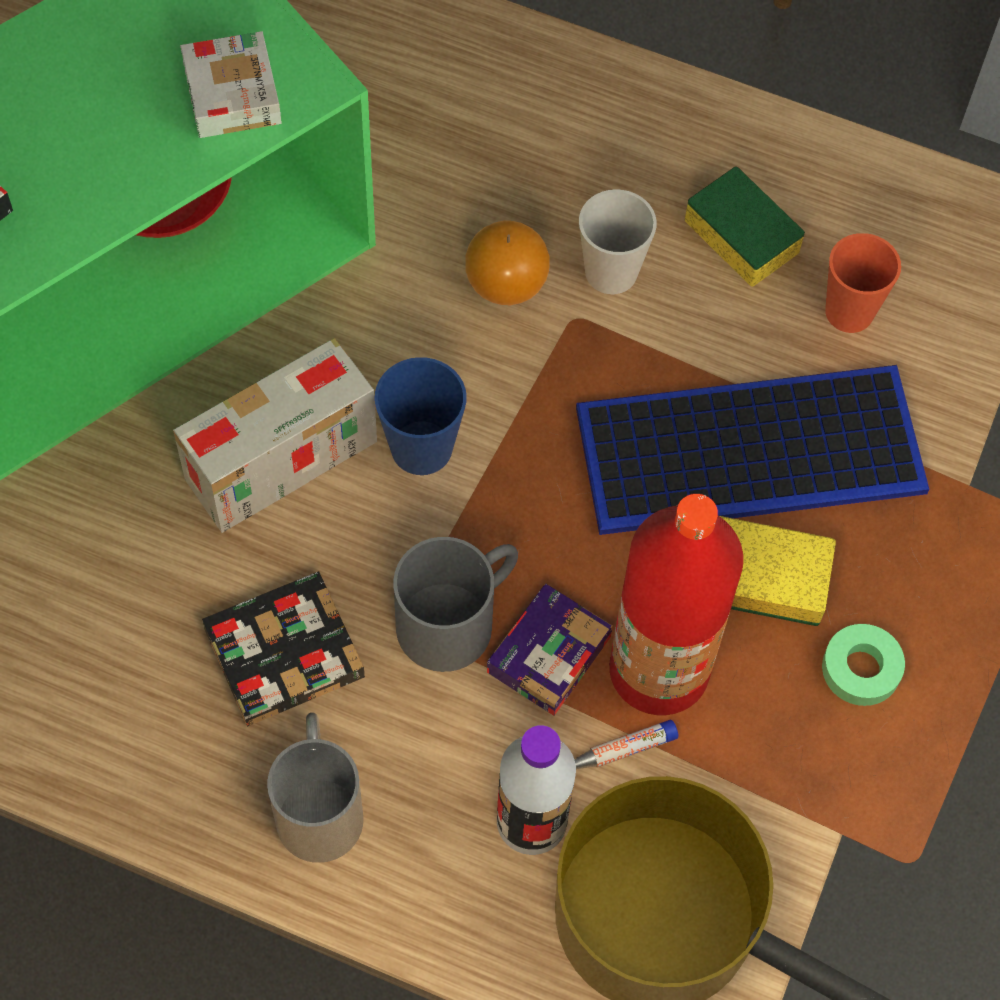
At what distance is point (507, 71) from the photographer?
215.2 centimetres

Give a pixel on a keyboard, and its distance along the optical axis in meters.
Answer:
(752, 447), 1.952 meters

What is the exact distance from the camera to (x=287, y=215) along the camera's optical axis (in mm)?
2062

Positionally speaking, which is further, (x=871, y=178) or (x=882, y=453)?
(x=871, y=178)

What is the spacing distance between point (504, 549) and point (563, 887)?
0.29 m

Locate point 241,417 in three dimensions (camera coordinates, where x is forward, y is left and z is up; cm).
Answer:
(186.2, 22.3, 7.1)

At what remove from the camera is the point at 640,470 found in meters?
1.94

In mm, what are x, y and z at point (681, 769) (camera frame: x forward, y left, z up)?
(1835, -154, -229)

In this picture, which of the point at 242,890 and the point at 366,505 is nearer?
the point at 242,890

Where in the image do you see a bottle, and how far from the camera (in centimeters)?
(674, 606), 164.6 centimeters

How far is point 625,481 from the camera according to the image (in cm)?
193.4

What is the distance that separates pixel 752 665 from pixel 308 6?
822 mm

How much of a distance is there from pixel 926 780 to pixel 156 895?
3.908ft

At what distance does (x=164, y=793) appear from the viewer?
1.81m

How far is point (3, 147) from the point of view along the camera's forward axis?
5.926 ft

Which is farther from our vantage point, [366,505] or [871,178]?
[871,178]

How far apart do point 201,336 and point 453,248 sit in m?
0.26

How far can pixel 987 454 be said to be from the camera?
298.9cm

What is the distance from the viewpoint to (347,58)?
215.4 centimetres
